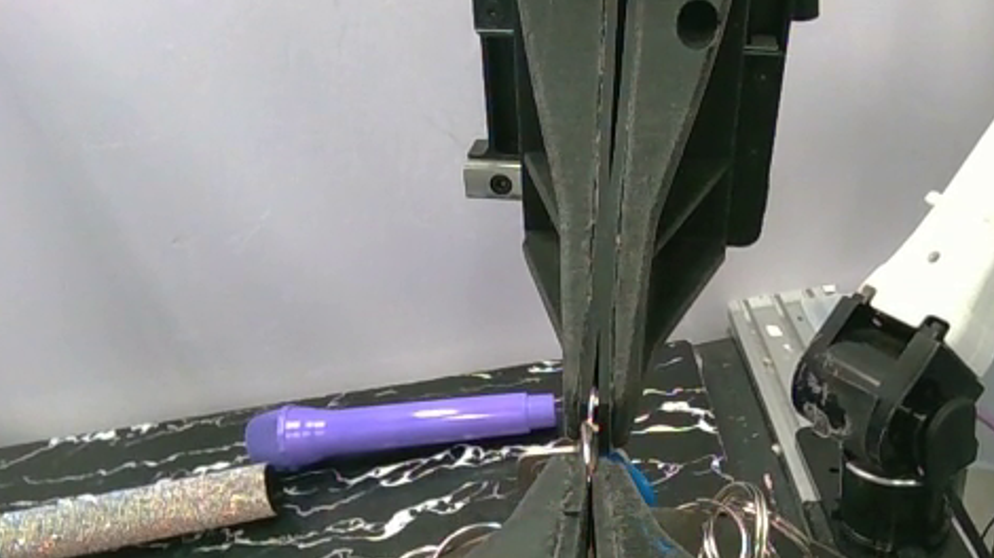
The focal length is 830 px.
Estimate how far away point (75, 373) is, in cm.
73.4
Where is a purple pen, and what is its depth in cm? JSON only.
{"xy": [292, 436], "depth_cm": 61.4}
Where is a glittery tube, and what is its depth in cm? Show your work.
Pixel: (87, 525)
Edges: (123, 491), (133, 543)
Size in pixels = √((133 - 123)² + (543 - 491)²) = 53 px
Real size ≈ 3.8 cm
Distance = focal length · real size / size in pixels = 830 · 3.8 / 53 = 59.5 cm
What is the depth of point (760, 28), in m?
0.18
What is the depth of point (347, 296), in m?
0.70
